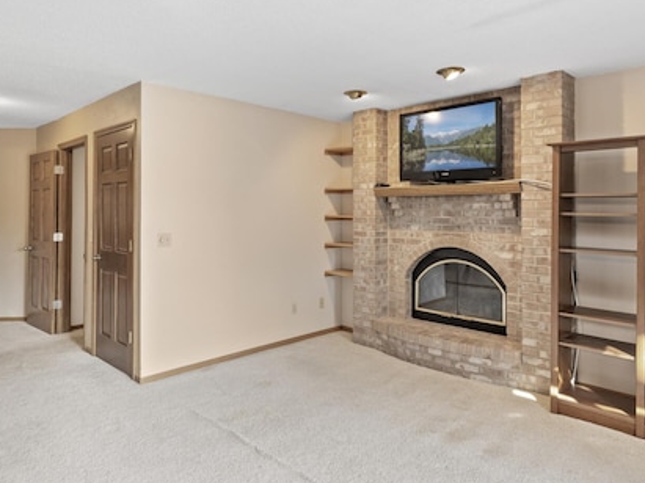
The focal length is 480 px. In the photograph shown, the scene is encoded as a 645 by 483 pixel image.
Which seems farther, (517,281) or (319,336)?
(319,336)

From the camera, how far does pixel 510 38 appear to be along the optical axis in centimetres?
274

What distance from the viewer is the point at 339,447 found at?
9.19 feet

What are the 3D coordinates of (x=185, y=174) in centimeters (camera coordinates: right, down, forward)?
(-115, -57, 407)

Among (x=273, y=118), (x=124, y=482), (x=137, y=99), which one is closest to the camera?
(x=124, y=482)

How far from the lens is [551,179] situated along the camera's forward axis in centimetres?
336

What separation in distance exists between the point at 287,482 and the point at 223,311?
2156mm

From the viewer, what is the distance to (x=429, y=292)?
4683 mm

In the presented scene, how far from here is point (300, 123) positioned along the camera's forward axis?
4.95m

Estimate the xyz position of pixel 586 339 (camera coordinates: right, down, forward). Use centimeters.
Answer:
(185, 68, 329)

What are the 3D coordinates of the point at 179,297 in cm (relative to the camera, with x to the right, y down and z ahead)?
(-120, 46, 409)

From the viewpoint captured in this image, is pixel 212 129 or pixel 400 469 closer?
pixel 400 469

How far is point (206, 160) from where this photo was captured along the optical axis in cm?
419

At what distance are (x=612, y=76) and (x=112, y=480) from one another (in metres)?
4.05

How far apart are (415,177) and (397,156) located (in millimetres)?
389

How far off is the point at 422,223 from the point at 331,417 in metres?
2.10

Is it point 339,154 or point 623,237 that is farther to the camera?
point 339,154

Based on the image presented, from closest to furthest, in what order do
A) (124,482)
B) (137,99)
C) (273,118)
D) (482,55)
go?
(124,482)
(482,55)
(137,99)
(273,118)

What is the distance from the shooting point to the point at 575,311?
3285 mm

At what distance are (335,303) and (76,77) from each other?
336 centimetres

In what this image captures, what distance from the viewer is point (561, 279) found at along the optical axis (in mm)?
3277

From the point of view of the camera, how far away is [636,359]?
2.88 meters

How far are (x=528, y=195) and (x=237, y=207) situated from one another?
251 cm
